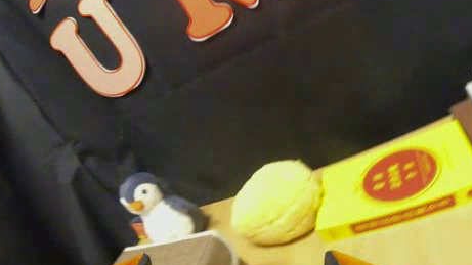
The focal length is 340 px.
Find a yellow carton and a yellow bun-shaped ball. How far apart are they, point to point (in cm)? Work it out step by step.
Yellow carton: at (418, 175), depth ≈ 44.4 cm
Yellow bun-shaped ball: at (276, 203), depth ≈ 49.5 cm
Gap across the image ≈ 21.5 cm
Depth gap = 49.5 - 44.4 = 5.1 cm
Total distance = sqrt(gap across the image^2 + depth gap^2) = sqrt(21.5^2 + 5.1^2) = 22.1 cm
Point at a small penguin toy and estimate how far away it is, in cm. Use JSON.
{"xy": [172, 216], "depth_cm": 66.6}
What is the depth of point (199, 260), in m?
0.349
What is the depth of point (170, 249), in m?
0.403
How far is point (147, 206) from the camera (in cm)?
66.0
